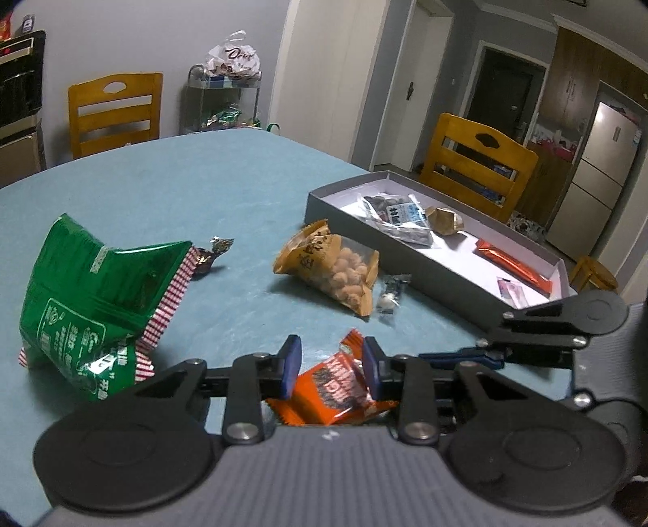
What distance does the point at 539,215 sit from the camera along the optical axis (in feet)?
9.792

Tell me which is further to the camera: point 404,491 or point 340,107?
point 340,107

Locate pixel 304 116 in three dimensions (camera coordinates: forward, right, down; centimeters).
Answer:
(203.1, -16.9, -112.7)

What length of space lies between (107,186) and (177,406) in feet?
1.428

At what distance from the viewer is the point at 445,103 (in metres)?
3.264

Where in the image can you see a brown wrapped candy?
(207, 255)

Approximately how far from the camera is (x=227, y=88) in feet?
3.998

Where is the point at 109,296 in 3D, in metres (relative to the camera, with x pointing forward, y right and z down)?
(0.122, -0.109, 0.014)

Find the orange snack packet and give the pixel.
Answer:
(330, 391)

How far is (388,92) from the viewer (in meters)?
2.491

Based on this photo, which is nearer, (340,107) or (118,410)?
(118,410)

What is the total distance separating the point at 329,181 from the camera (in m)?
0.487

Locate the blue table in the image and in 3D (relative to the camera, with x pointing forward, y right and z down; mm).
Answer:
(162,194), at (353, -221, -99)

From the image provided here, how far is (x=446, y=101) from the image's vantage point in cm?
323.6

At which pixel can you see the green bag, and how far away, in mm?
(89, 296), 114 mm

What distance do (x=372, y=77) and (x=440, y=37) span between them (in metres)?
1.417

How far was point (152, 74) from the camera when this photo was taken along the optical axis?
0.928 m

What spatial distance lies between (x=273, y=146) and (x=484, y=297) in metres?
0.523

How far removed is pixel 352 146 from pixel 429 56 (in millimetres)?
1705

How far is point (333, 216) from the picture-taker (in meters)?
0.320
